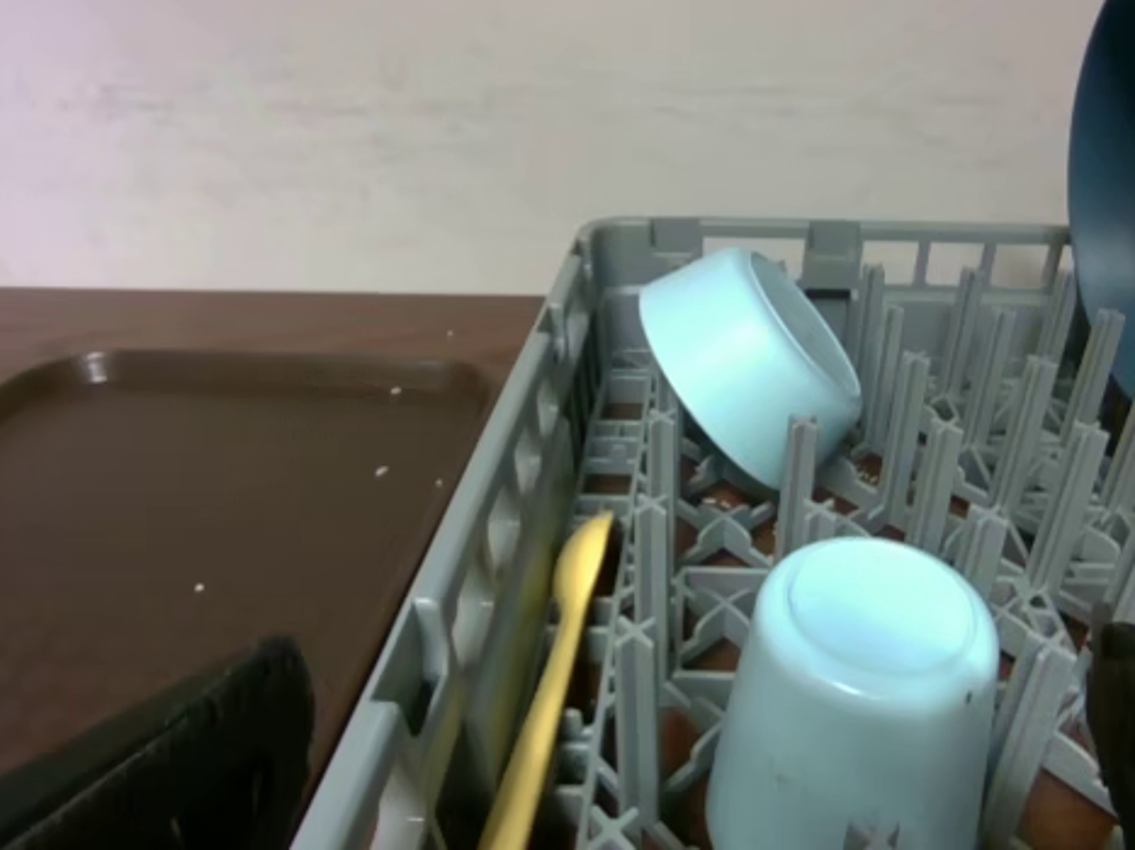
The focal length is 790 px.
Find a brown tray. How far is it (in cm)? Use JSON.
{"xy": [181, 501], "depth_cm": 38.6}
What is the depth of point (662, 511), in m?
0.244
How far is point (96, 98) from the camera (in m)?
0.554
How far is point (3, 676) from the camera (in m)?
0.295
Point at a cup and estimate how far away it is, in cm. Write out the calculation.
Position in the image: (849, 766)
Opposite edges: (736, 686), (989, 717)
Size in the image = √((989 - 736)² + (717 - 686)²) = 255 px
Actual size ≈ 5.9 cm
Distance = focal length · actual size / size in the image = 790 · 5.9 / 255 = 18.3 cm
